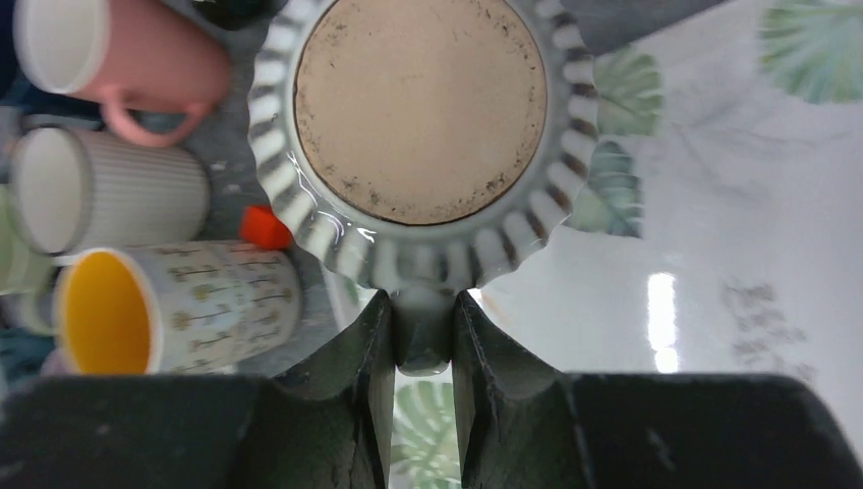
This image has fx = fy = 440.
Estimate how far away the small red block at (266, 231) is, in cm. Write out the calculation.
Real span: about 3.2 cm
Edges: (266, 205), (266, 250)
Span in the image = 250 - 205 = 45 px
Distance from the camera = focal length * real span / span in the image = 440 * 3.2 / 45 = 31.3 cm
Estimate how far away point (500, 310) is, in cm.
26.8
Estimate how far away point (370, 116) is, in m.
0.103
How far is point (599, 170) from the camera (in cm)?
24.2
